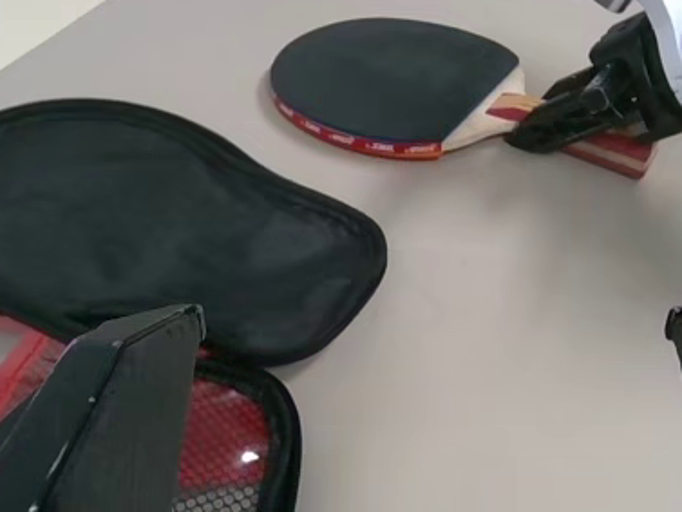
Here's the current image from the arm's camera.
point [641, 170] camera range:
38.1 centimetres
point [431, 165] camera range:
41.3 centimetres
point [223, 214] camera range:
37.0 centimetres
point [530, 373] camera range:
29.9 centimetres
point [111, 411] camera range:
7.0 centimetres
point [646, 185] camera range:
38.0 centimetres
